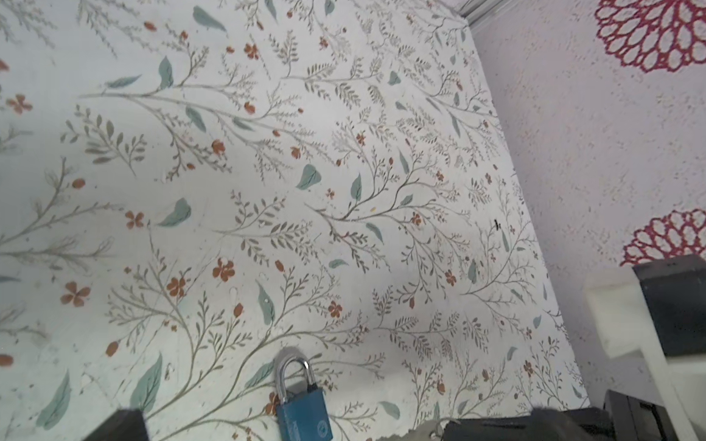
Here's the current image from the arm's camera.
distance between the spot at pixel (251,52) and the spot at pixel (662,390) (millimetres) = 371
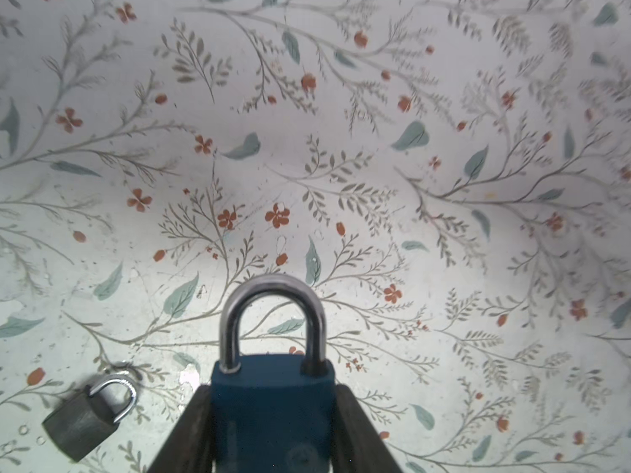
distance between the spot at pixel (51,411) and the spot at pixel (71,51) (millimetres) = 214
